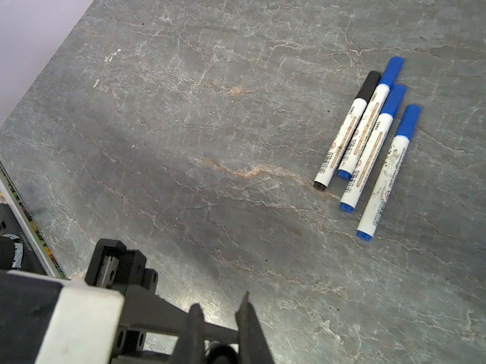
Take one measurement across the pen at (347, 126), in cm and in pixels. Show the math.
Physical size ≈ 13.8 cm
Opposite edges: (318, 189), (375, 71)
Apparent size = √((375 − 318)² + (189 − 71)²) = 131 px
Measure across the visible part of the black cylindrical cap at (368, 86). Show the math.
Physical size ≈ 3.3 cm
Opposite edges: (362, 99), (376, 71)
Apparent size = √((376 − 362)² + (99 − 71)²) = 31 px
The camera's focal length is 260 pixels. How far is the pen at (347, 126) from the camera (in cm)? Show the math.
Distance = focal length × physical size ÷ apparent size = 260 × 13.8 ÷ 131 = 27.4 cm
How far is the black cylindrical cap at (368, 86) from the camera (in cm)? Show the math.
Distance = focal length × physical size ÷ apparent size = 260 × 3.3 ÷ 31 = 27.7 cm
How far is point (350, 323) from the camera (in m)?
0.240
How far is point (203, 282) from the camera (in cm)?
29.8
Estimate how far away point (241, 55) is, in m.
0.369
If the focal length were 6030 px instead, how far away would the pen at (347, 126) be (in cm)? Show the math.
Distance = focal length × physical size ÷ apparent size = 6030 × 13.8 ÷ 131 = 635.2 cm
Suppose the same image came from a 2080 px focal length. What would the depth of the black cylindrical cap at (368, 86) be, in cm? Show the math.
Distance = focal length × physical size ÷ apparent size = 2080 × 3.3 ÷ 31 = 221.4 cm
